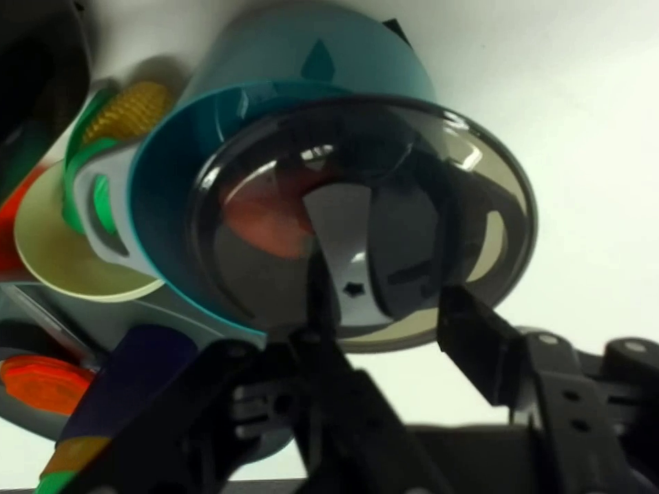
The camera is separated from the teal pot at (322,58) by 14.8 centimeters.
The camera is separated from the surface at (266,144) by 13.3 centimeters.
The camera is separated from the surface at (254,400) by 11.5 centimeters.
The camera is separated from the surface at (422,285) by 16.9 centimeters.
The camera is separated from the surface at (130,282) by 21.5 centimeters.
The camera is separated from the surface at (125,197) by 15.7 centimeters.
